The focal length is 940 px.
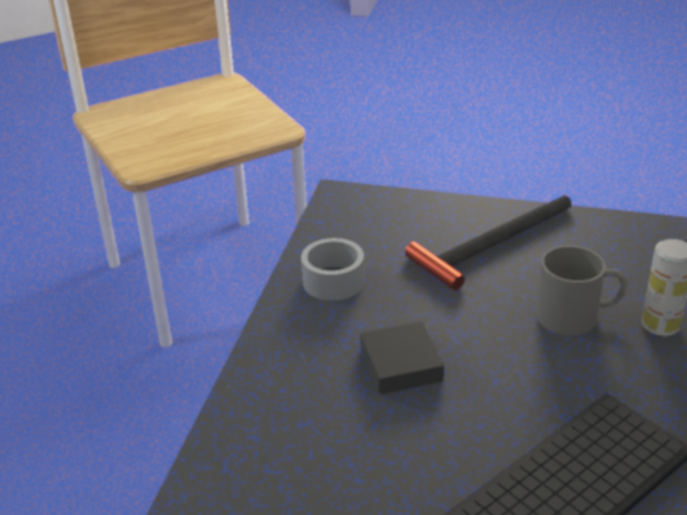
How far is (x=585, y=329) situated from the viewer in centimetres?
130.7

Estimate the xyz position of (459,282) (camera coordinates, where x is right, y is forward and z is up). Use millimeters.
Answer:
(174, 1395, -38)

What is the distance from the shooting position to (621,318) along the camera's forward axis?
1333 millimetres

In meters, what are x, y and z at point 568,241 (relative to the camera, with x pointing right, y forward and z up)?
(0.362, 1.495, 0.026)

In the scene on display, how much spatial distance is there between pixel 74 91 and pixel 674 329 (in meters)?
1.534

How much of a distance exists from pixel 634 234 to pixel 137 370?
3.988ft

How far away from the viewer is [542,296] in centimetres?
130.5

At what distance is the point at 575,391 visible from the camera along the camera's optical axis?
1217 mm

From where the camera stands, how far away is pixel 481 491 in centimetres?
107.2

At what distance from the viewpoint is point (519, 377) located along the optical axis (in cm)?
124.3

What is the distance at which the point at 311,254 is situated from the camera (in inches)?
55.96

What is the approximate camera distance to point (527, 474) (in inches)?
42.75

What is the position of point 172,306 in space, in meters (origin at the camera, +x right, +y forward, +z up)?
(-0.431, 2.398, -0.122)

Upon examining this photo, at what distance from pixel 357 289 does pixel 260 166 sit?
5.324 ft

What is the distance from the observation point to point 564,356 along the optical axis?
1.273 meters
